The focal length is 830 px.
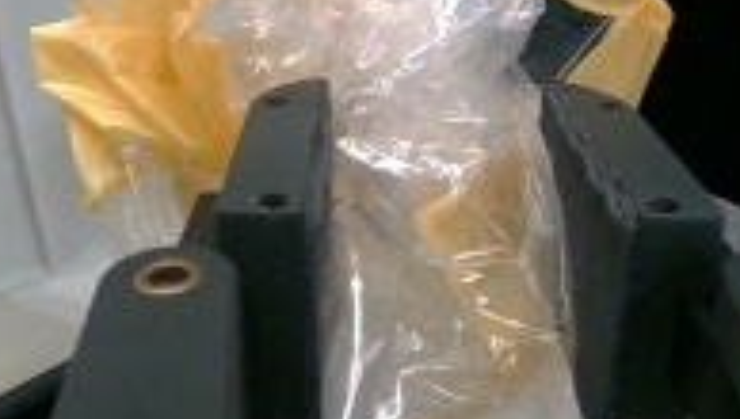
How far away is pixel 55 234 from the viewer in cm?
20.8

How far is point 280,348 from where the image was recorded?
0.286ft

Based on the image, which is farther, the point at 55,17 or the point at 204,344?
the point at 55,17

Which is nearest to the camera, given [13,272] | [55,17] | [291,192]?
[291,192]

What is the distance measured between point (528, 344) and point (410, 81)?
4.4 cm

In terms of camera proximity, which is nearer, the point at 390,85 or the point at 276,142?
the point at 276,142

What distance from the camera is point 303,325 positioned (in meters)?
0.09

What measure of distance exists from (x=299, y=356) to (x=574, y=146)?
4.0 centimetres

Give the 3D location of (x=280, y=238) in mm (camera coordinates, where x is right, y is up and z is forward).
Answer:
(-9, -3, 83)

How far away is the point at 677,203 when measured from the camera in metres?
0.08

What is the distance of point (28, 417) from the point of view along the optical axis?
0.242 ft

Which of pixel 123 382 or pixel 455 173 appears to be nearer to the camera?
pixel 123 382

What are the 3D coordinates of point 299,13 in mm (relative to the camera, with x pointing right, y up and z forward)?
(-12, 32, 135)

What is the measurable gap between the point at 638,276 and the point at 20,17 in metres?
0.14

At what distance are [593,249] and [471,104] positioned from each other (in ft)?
0.14

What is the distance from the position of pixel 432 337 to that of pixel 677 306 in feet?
0.15

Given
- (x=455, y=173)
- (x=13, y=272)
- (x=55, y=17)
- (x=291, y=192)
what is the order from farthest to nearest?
(x=13, y=272)
(x=55, y=17)
(x=455, y=173)
(x=291, y=192)

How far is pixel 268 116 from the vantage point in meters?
0.10

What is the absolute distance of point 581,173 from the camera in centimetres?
9.6

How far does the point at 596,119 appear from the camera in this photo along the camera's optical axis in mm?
103

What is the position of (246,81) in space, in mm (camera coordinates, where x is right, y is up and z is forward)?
(-20, 21, 135)

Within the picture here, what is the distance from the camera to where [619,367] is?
8.9cm
